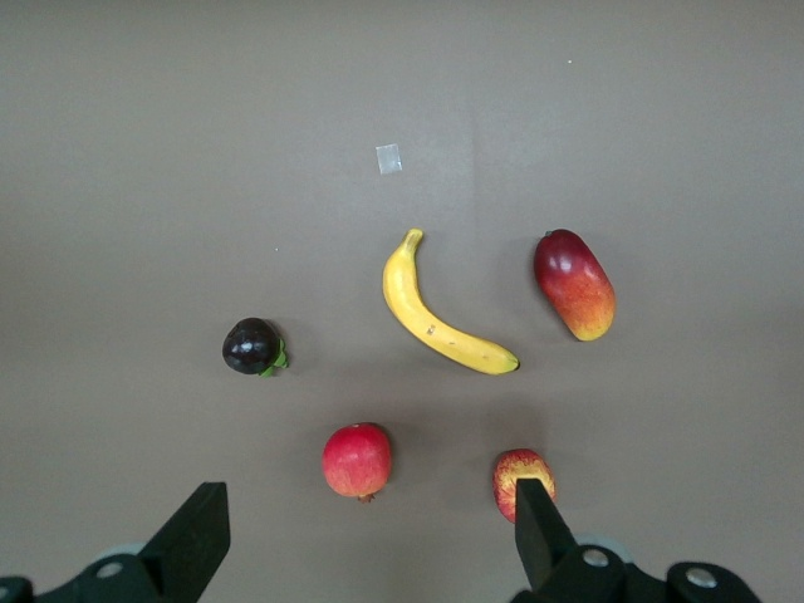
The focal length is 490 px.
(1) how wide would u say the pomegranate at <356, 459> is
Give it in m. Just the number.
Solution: 0.075
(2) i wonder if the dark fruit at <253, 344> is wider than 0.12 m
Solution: No
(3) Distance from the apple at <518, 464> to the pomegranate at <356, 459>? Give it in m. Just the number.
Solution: 0.174
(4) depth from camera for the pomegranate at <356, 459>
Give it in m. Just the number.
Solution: 0.514
